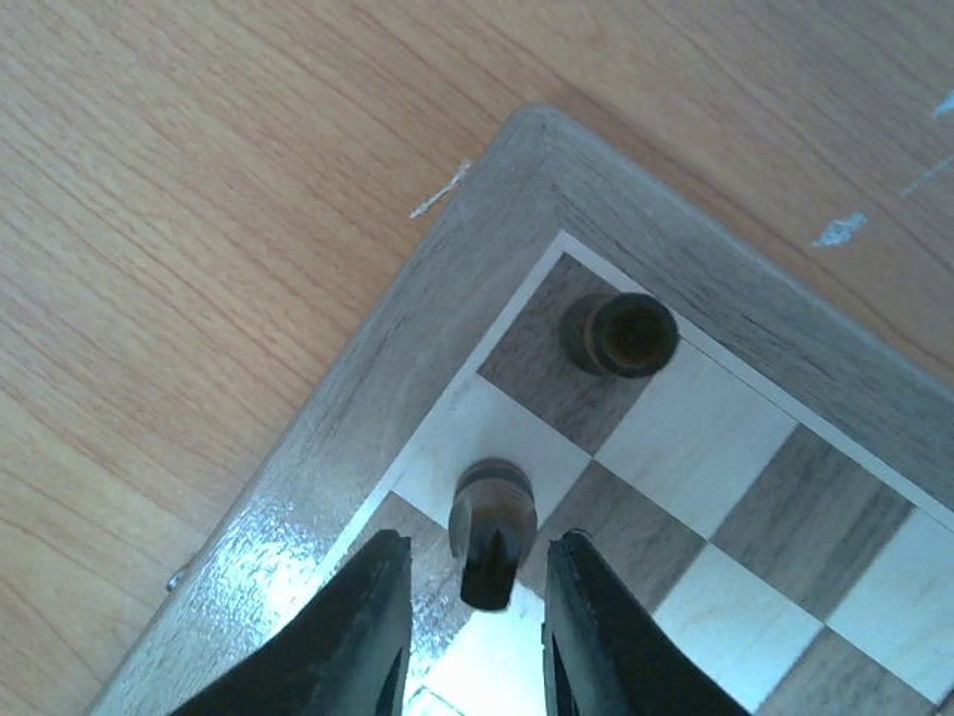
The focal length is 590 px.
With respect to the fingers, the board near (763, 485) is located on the right.
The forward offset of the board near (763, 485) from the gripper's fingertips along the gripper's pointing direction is 1.0 in.
